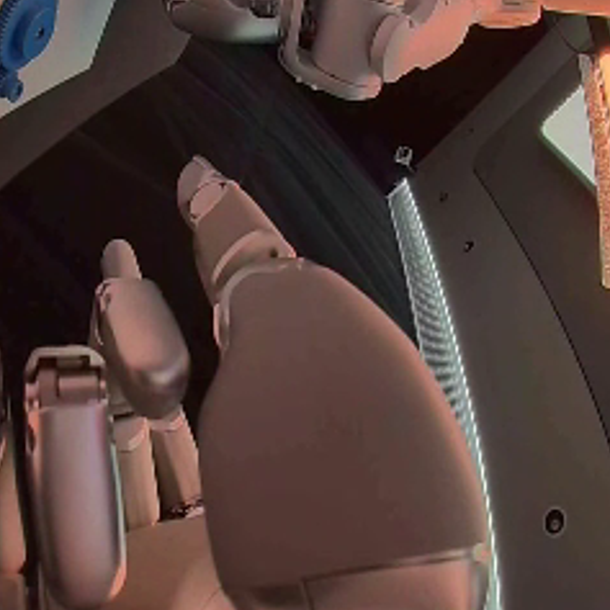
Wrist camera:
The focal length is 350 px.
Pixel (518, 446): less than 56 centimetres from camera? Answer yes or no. no
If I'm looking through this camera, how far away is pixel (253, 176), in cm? Somewhere near 131.2 centimetres.
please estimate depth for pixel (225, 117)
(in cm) 136.7 centimetres, roughly.
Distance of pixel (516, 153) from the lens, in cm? Somewhere near 219.4 centimetres.
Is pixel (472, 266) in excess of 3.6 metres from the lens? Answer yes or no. no
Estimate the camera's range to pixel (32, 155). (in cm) Estimated at 30.1 centimetres.
